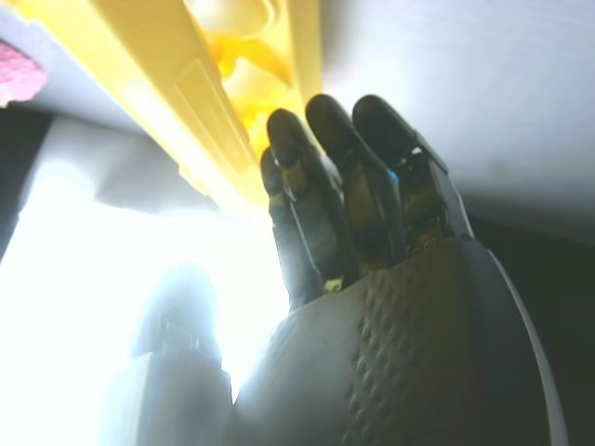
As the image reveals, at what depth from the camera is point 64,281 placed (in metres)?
0.391

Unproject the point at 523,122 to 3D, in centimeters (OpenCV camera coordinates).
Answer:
(14.8, -7.7, 21.2)

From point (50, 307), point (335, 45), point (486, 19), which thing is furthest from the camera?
point (50, 307)

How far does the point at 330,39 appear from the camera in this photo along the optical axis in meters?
0.190

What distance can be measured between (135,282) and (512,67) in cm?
43.9

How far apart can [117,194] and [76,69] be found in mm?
163

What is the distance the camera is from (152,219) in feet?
1.322

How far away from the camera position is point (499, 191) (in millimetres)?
311

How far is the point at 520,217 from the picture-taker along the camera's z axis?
0.356 meters

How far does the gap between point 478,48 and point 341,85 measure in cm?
9.2

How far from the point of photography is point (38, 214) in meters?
0.408

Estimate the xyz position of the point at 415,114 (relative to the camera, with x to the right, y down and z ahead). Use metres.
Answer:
(0.078, -0.091, 0.235)

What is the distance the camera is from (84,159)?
1.392 feet

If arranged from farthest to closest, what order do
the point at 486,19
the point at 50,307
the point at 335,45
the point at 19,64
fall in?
the point at 50,307 > the point at 19,64 > the point at 335,45 > the point at 486,19

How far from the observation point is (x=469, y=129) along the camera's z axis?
23.5cm

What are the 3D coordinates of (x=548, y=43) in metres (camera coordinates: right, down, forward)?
(0.121, -0.098, 0.152)

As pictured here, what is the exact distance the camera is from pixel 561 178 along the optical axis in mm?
262

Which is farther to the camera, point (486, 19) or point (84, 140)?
point (84, 140)

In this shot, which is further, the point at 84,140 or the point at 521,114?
the point at 84,140

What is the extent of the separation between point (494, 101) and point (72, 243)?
19.60 inches

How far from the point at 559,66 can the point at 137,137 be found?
1.554 ft

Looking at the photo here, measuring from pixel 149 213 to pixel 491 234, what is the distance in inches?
18.08
